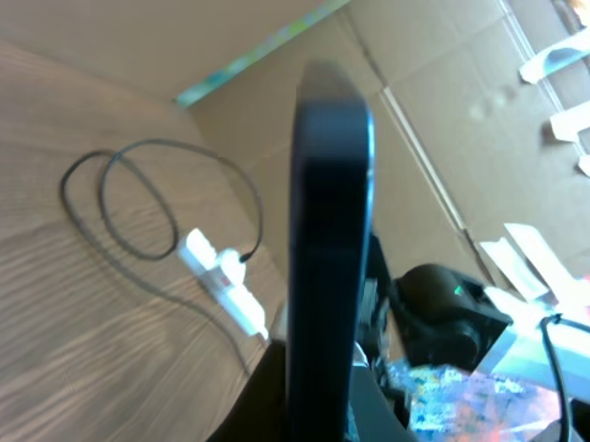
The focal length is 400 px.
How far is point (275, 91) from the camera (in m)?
0.991
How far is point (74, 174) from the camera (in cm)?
48.5
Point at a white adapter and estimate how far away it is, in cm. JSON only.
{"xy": [218, 270], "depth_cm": 61.8}
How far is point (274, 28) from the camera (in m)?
0.900
